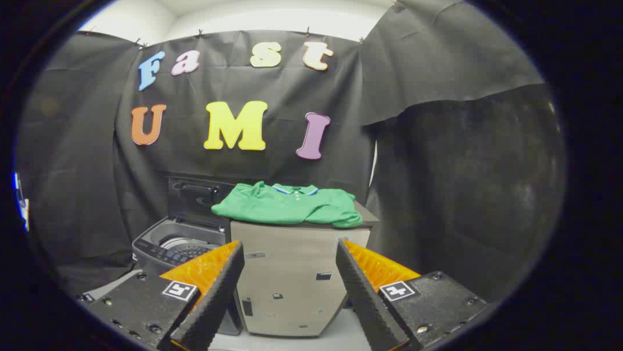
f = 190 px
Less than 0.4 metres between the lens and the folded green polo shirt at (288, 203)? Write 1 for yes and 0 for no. 0
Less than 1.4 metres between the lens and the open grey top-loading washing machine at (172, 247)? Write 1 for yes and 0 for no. 1
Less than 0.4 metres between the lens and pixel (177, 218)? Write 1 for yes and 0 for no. 0
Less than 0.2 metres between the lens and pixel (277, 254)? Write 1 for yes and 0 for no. 0
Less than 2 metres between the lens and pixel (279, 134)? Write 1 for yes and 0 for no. 1
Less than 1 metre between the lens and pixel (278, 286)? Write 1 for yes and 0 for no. 1
